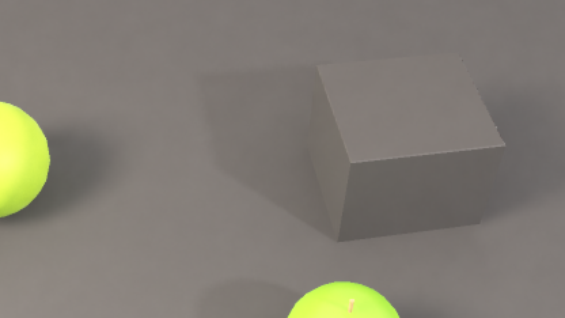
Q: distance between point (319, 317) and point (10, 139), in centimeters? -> The distance is about 23.0 centimetres.
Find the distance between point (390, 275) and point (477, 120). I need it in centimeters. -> They're about 11.7 centimetres apart.
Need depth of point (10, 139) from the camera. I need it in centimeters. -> 59.9 centimetres or so.
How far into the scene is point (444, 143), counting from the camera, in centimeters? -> Estimated at 60.2 centimetres.
